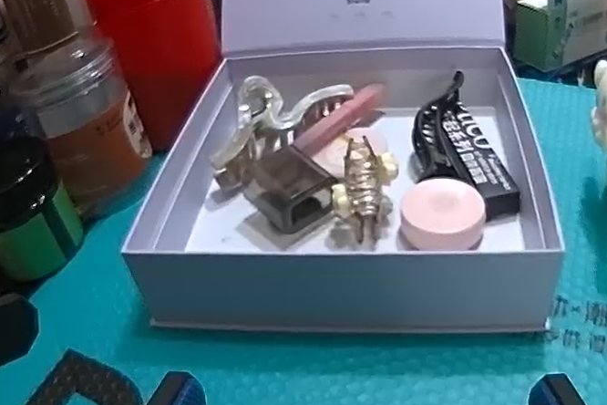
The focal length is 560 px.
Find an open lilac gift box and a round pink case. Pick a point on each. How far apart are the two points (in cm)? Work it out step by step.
Open lilac gift box: at (343, 306), depth ≈ 27.9 cm
Round pink case: at (443, 216), depth ≈ 31.8 cm
Difference across the image ≈ 7.2 cm
Depth difference = 31.8 - 27.9 = 3.9 cm
Distance = √(difference across the image² + depth difference²) = √(7.2² + 3.9²) = 8.2 cm
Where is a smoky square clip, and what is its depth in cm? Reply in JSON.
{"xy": [288, 187], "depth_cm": 32.9}
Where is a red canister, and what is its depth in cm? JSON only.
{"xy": [147, 36], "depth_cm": 36.8}
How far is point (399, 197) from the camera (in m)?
0.366
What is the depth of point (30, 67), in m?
0.324
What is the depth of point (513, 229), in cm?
33.5
